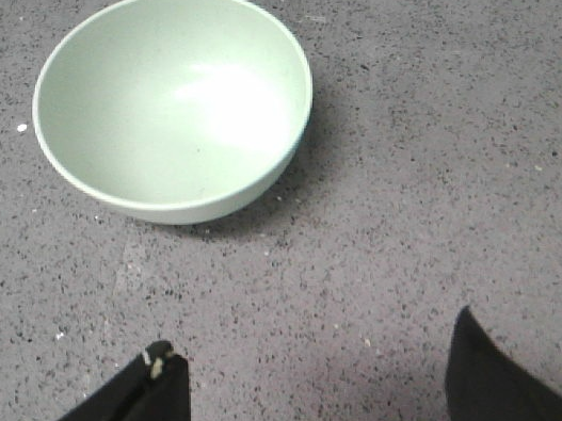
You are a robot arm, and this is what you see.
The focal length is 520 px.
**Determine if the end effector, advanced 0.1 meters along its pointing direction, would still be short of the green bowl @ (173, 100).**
yes

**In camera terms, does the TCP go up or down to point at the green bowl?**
up

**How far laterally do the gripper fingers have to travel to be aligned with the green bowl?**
0.083 meters left

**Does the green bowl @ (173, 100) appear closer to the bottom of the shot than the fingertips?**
no

